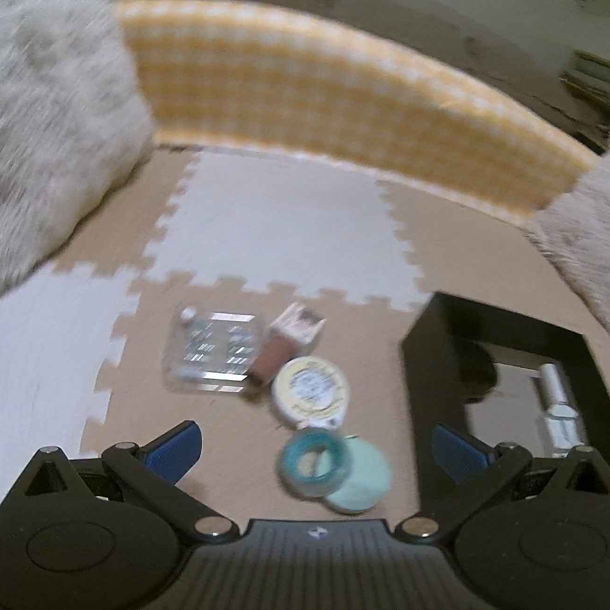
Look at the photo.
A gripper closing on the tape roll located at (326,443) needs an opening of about 4.1 cm.
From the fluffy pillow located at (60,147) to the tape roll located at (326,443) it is 33.8 cm.
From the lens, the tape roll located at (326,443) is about 20.9 cm away.
